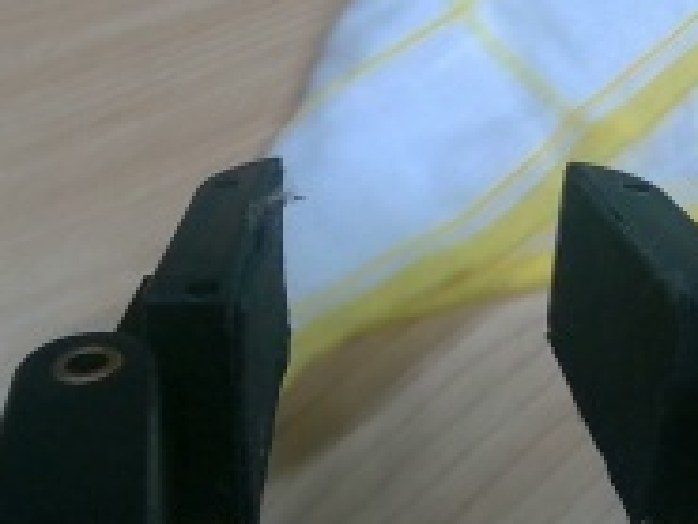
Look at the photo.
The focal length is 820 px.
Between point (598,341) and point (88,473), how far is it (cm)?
5.6 cm
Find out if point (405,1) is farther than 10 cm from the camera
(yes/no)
yes
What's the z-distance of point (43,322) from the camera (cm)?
14.9 cm
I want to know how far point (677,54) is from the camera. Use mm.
172 mm
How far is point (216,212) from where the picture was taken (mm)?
90 mm
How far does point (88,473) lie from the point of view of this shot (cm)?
6.0 cm
